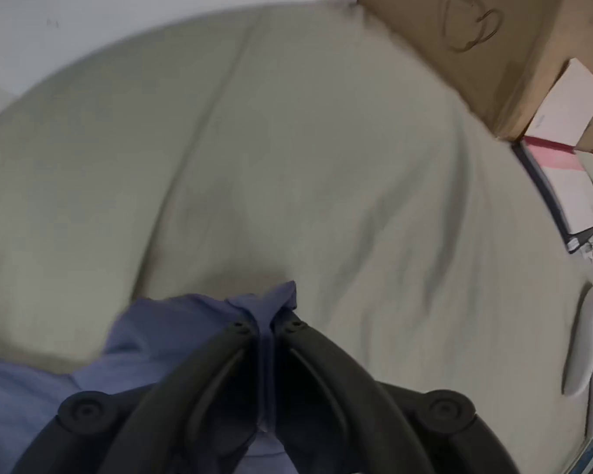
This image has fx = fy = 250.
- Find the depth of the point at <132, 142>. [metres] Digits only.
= 0.226
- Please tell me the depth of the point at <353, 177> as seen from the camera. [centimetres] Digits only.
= 20.6
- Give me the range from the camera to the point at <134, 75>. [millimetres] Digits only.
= 302
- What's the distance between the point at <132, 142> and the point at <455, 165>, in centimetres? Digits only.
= 35.6
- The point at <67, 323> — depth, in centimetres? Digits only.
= 14.3
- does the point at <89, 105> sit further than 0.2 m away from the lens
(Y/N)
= Y.
